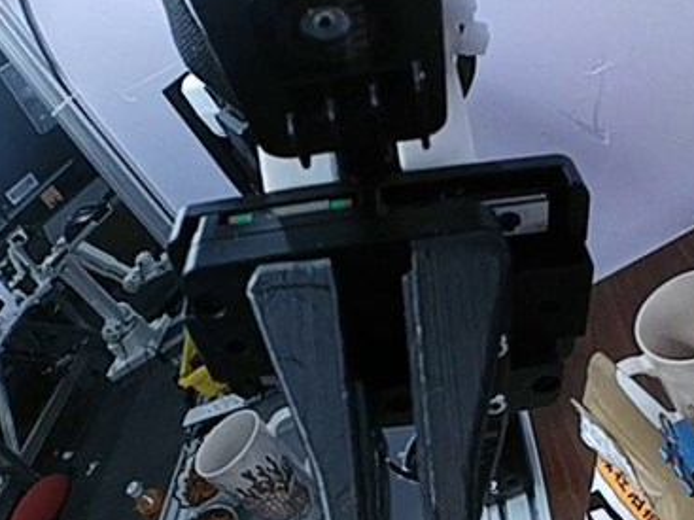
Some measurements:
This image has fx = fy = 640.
the point at (524, 38) distance to camera	0.66 meters
the point at (176, 420)/the point at (4, 282) closer to camera	The point at (176, 420)
the point at (165, 191) to the point at (687, 377) depth separation	0.38 meters
measured depth of the point at (271, 261)	0.14 meters
estimated depth of the point at (630, 163)	0.71 meters
real distance the point at (271, 261) to the point at (687, 377)	0.37 meters
